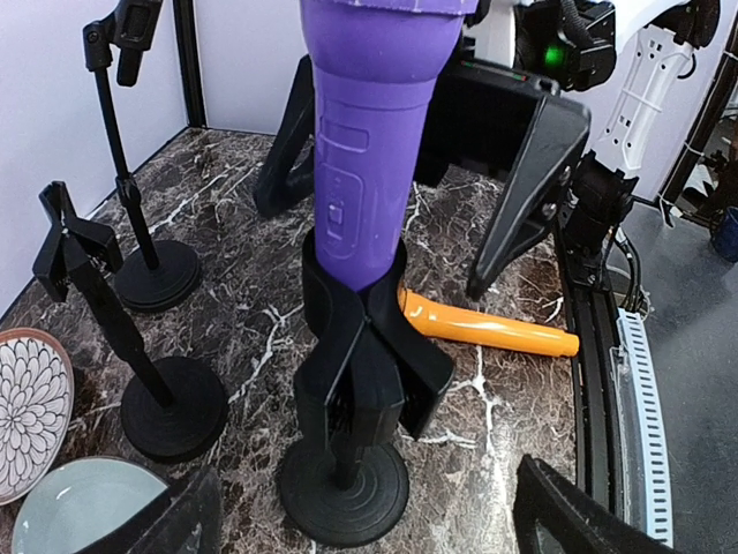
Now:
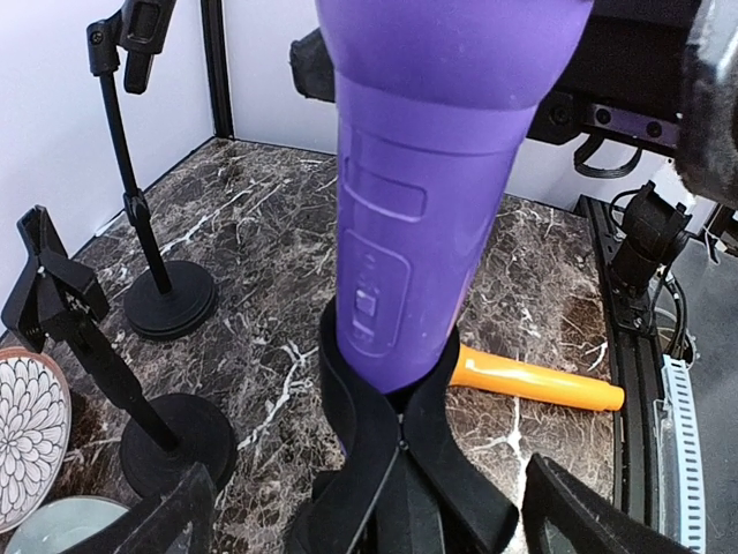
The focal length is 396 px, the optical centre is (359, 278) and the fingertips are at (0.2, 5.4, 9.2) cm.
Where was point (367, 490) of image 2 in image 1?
[343, 347]
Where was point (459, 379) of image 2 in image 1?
[424, 328]
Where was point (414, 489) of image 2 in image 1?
[377, 350]
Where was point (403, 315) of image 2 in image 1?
[360, 221]
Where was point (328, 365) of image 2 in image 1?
[309, 271]
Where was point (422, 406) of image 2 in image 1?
[379, 293]
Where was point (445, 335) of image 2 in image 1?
[393, 246]
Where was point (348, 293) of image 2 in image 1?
[323, 210]
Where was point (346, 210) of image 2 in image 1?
[321, 151]
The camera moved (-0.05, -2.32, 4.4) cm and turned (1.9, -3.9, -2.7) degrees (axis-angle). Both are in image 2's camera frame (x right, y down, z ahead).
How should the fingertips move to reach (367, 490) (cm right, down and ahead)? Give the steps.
In image 1: (343, 347)
Lens distortion: too large to triangulate
Depth by eye ≈ 8.3 cm
Right of the camera ≈ 0.2 cm
Down from the camera ≈ 4.9 cm
Offset = (right, down, depth) - fingertips = (0.2, 4.9, 8.3) - (0.2, 5.4, 9.2) = (0.0, -0.5, -0.9) cm
Between the fingers? yes
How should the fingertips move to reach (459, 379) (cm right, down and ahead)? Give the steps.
In image 1: (424, 328)
Lens distortion: too large to triangulate
Depth by eye ≈ 34.2 cm
Right of the camera ≈ 9.0 cm
Down from the camera ≈ 9.1 cm
Offset = (right, down, depth) - fingertips = (9.0, 9.1, 34.2) - (0.2, 5.4, 9.2) = (8.8, 3.7, 25.0) cm
Between the fingers? no
